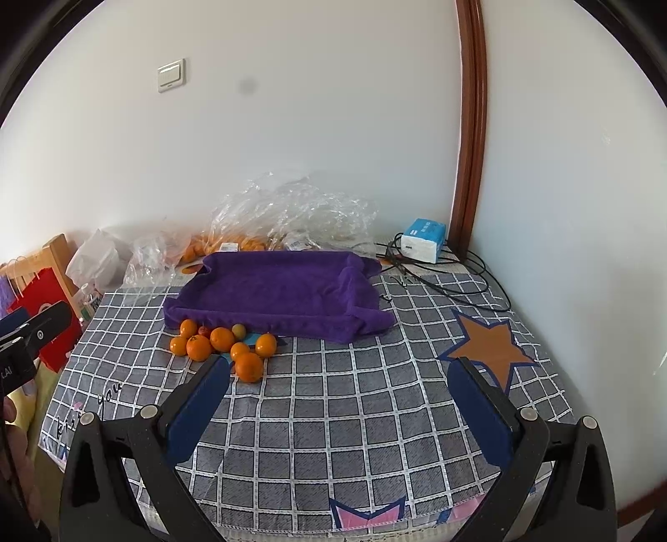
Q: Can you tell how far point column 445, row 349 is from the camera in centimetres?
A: 36.6 cm
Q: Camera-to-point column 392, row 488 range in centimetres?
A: 20.7 cm
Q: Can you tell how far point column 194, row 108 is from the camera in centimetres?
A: 47.2 cm
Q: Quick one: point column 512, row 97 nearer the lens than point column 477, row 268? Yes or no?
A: yes
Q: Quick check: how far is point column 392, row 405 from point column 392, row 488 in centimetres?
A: 11.0 cm
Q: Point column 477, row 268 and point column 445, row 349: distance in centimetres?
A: 33.4 cm
